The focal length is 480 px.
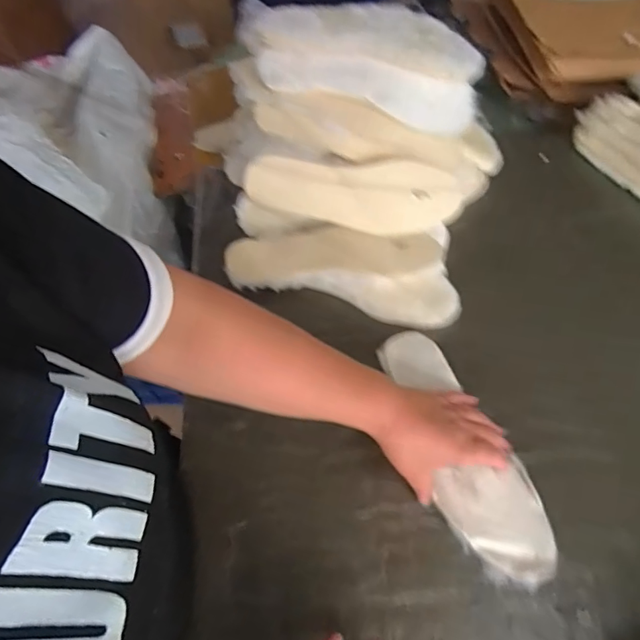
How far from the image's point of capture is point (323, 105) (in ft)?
1.976

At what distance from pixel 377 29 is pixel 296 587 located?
62.4cm

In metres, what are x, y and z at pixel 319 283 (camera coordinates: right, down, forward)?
(0.000, -0.049, 0.640)

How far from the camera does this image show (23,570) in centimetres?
21.8

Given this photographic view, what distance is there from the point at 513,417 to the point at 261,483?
291 millimetres

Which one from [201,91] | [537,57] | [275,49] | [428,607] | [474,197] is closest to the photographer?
[428,607]

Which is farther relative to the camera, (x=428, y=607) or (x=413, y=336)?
(x=413, y=336)

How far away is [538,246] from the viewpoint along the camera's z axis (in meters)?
0.673

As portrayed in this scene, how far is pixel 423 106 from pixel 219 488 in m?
0.507

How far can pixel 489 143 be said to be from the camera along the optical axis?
2.339 ft

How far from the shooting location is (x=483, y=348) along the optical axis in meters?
0.576

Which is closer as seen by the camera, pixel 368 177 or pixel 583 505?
pixel 583 505

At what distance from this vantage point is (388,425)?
450 mm

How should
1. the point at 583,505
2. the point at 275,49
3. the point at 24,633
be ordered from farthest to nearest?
1. the point at 275,49
2. the point at 583,505
3. the point at 24,633

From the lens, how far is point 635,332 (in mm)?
575

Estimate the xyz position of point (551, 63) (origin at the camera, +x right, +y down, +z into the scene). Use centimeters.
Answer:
(37.3, -41.4, 78.0)

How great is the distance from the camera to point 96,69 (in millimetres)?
891

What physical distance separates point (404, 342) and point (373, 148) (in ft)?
0.827

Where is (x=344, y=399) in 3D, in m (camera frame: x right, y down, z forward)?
(0.022, 0.073, 0.447)

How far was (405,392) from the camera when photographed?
472mm

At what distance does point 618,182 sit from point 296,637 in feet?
2.417

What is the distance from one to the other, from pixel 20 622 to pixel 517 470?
0.442m

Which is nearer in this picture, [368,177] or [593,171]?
[368,177]
